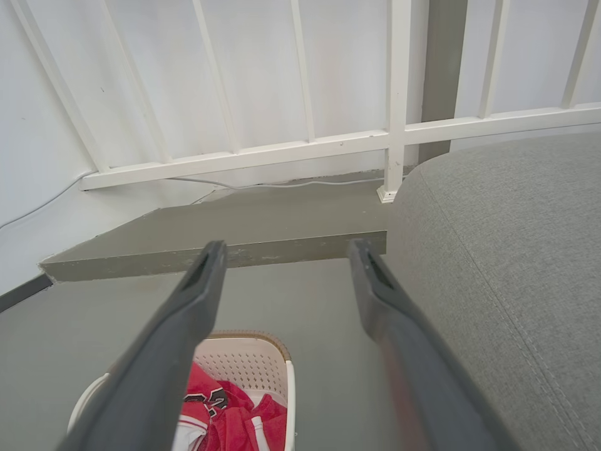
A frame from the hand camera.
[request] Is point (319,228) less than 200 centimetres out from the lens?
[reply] yep
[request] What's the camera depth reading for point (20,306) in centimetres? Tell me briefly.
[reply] About 77.1 centimetres from the camera.
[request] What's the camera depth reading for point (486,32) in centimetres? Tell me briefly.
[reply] 77.3 centimetres from the camera.
